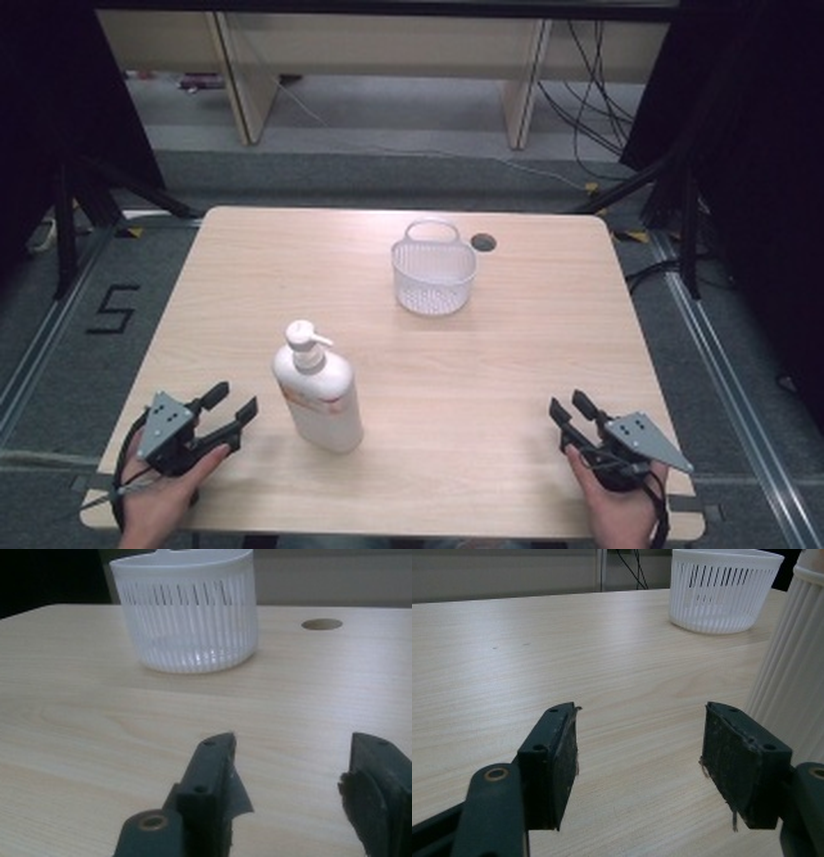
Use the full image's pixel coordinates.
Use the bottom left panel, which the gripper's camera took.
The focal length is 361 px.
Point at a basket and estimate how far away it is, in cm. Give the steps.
Pixel: (191, 609)
Edges: (123, 610), (255, 600)
Apparent size = √((255 - 123)² + (610 - 600)²) = 132 px
Real size ≈ 11.9 cm
Depth = focal length × real size / apparent size = 361 × 11.9 / 132 = 32.5 cm
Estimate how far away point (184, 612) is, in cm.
30.1
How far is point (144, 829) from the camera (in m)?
0.07
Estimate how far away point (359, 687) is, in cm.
29.7
